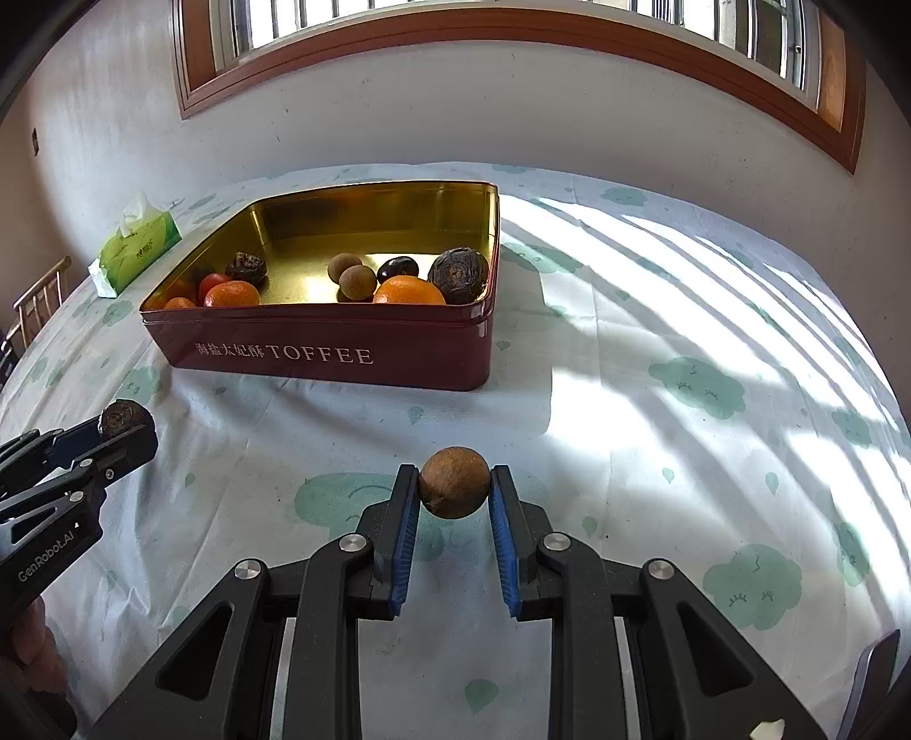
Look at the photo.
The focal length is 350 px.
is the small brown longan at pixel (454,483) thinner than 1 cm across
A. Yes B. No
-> B
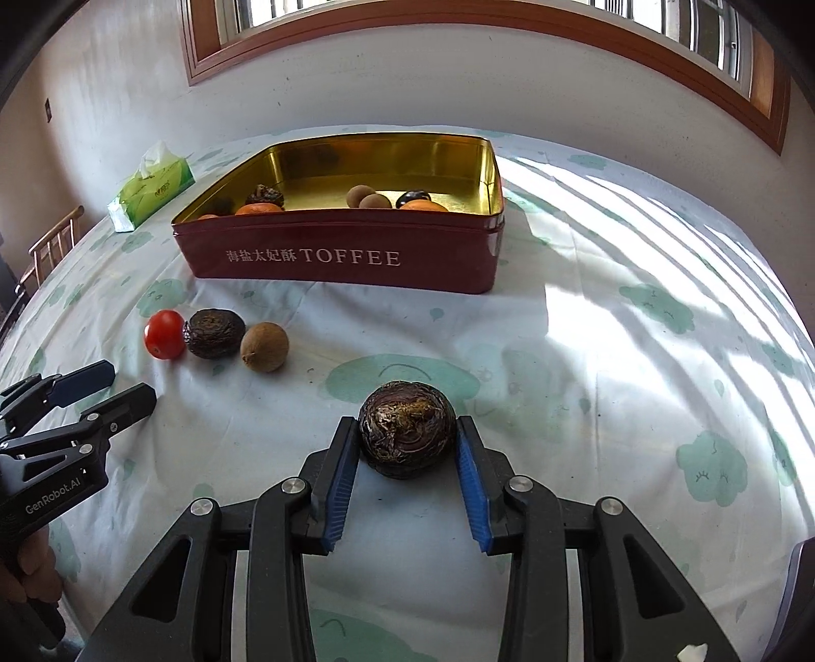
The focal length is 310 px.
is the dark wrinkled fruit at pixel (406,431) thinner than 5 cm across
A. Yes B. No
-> A
